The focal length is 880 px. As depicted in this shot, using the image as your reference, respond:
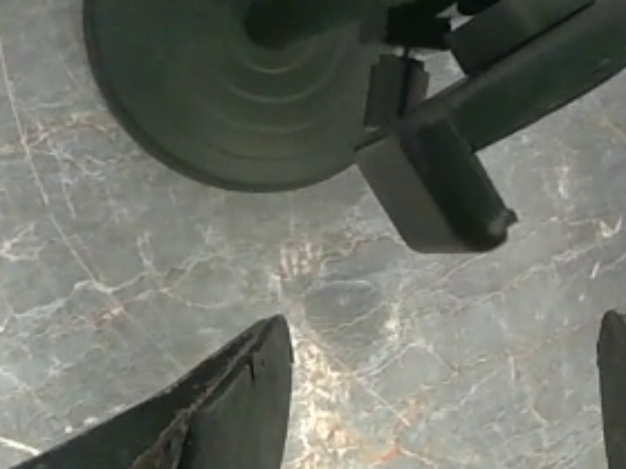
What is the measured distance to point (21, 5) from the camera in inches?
11.49

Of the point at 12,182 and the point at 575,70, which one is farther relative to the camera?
the point at 12,182

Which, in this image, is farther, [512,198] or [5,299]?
[512,198]

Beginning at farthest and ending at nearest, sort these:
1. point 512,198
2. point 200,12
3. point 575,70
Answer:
point 512,198 > point 200,12 > point 575,70

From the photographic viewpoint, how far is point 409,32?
0.169 meters

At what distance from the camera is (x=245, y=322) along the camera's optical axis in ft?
1.055

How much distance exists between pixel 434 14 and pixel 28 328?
19.5cm

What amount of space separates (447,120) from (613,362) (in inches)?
1.76

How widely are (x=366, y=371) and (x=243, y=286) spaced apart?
58 millimetres

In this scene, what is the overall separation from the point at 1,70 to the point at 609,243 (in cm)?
24.0

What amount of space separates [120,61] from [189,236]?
0.064 m

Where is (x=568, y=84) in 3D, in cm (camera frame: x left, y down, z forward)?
(-4.1, -2.4, 13.6)

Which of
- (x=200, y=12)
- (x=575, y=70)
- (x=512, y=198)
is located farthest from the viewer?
(x=512, y=198)

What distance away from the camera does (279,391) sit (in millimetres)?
143

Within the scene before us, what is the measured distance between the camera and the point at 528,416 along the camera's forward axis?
35.9 cm

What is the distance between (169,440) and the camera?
0.097 meters

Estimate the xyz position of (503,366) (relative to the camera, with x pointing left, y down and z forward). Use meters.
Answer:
(-0.078, 0.054, 0.354)

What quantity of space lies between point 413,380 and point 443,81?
11.6 cm

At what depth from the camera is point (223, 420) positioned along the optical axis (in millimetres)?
107

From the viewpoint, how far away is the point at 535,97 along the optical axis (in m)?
0.134

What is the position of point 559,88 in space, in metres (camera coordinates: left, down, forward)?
(-0.039, -0.023, 0.135)

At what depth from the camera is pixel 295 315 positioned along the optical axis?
1.072 ft

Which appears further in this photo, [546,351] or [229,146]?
[546,351]
